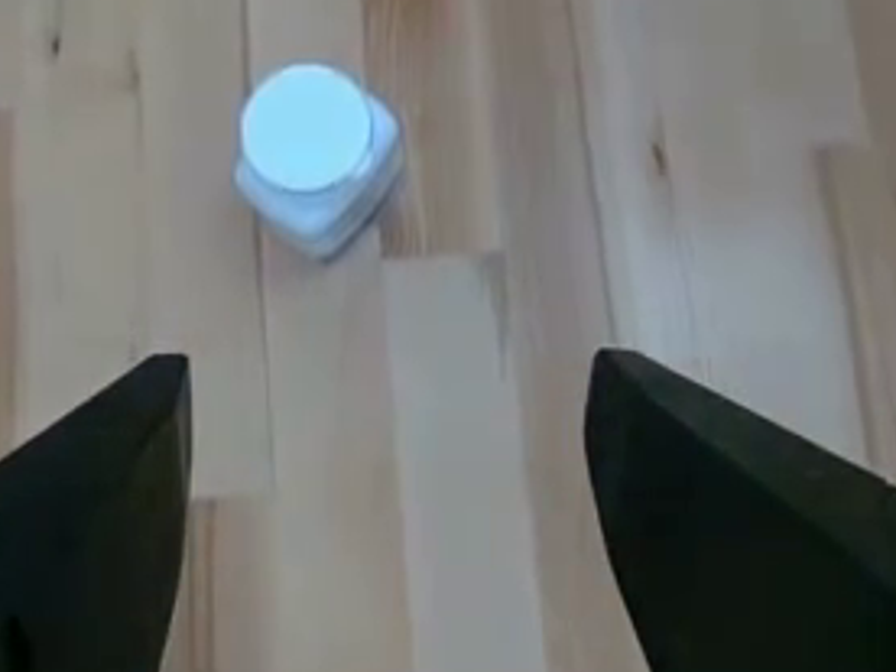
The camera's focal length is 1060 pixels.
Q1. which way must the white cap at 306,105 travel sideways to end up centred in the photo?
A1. Right.

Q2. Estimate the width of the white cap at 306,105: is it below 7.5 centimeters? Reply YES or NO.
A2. YES.

